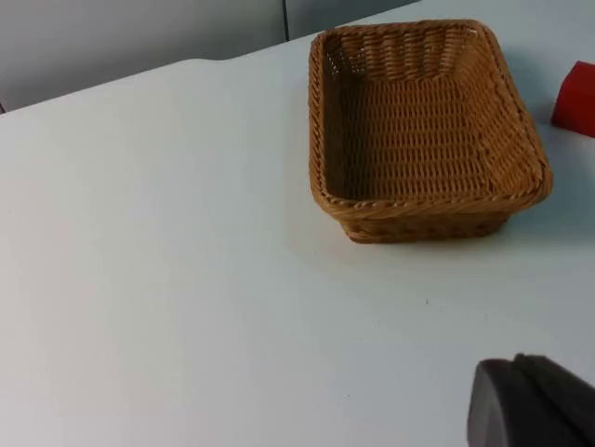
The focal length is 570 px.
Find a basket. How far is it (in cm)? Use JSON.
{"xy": [423, 129], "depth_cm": 60.9}
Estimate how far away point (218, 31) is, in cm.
78.6
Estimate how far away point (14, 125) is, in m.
0.707
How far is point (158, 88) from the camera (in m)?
0.731
